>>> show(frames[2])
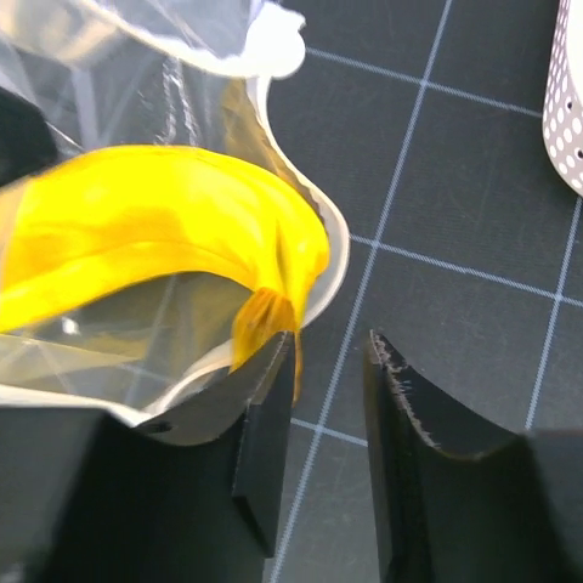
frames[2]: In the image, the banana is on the left.
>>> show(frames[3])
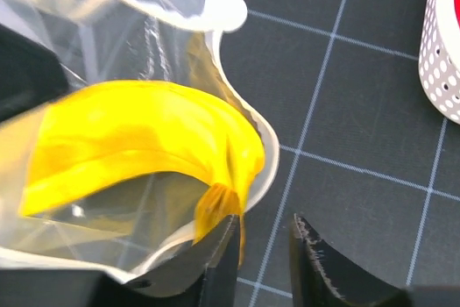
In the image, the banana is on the left.
